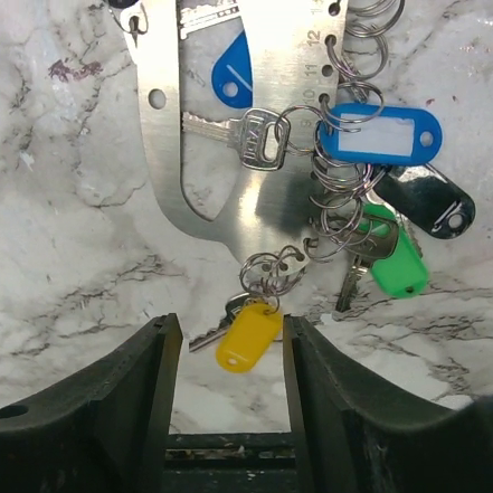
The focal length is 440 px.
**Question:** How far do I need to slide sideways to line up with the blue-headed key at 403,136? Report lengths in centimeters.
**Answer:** 6.8 cm right

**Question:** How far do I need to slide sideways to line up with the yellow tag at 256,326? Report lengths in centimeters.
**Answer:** 1.1 cm right

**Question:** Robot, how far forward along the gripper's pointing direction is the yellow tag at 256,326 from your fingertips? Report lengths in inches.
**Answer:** 1.6 in

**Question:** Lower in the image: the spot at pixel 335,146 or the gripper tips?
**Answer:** the gripper tips

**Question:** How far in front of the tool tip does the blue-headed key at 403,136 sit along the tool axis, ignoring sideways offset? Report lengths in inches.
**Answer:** 2.8 in

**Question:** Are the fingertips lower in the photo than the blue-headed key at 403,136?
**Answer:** yes

